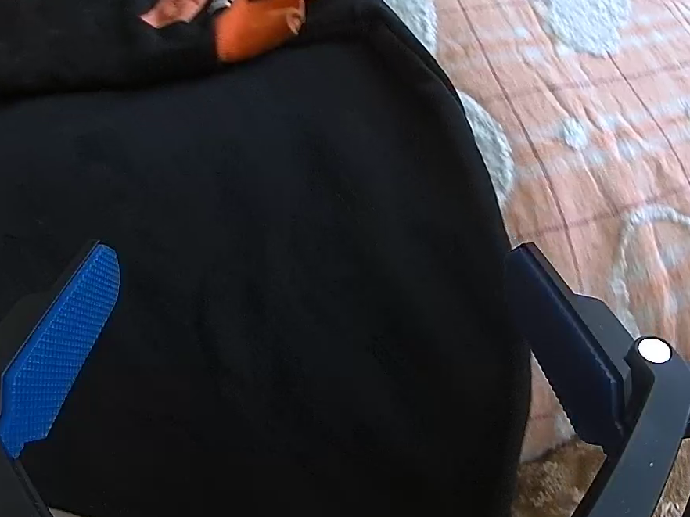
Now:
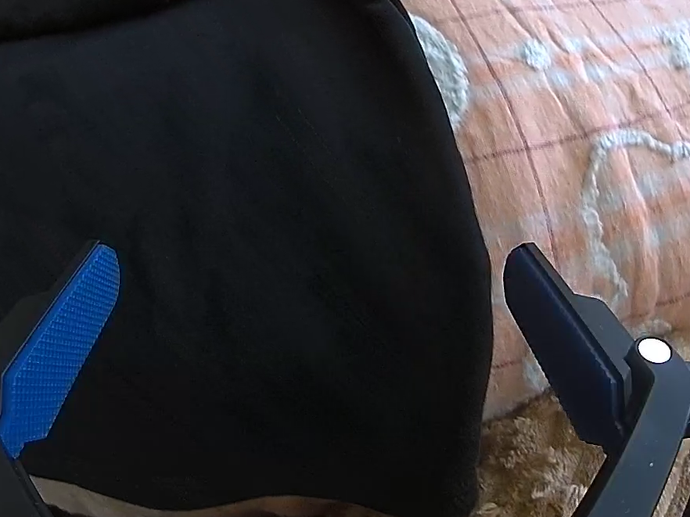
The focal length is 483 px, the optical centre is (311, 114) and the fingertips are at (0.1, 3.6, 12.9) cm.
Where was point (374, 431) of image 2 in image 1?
[423, 478]
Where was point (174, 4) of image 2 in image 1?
[226, 69]
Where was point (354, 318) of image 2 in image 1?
[409, 381]
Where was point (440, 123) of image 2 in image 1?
[489, 203]
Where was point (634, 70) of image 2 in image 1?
[661, 145]
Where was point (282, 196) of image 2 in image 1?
[343, 271]
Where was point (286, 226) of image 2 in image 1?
[348, 298]
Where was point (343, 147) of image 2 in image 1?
[401, 225]
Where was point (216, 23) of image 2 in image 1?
[270, 94]
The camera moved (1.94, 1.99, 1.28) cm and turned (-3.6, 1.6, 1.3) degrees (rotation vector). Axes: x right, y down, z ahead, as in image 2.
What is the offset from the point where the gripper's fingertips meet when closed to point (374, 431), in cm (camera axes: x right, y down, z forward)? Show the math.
Same point in image 1: (423, 478)
Lens distortion: too large to triangulate
Depth: about 12.7 cm
Right of the camera: about 2.0 cm
Down from the camera: about 10.0 cm
From the fingertips = (right, down, depth) - fingertips = (2.0, 10.0, 12.7) - (0.1, 3.6, 12.9) = (1.9, 6.4, -0.2) cm
Between the fingers? no
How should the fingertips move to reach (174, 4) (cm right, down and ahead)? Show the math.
Same point in image 1: (226, 69)
Lens distortion: too large to triangulate
Depth: about 25.4 cm
Right of the camera: about -7.6 cm
Down from the camera: about -6.1 cm
From the fingertips = (right, down, depth) - fingertips = (-7.6, -6.1, 25.4) - (0.1, 3.6, 12.9) = (-7.7, -9.7, 12.5) cm
Between the fingers? no
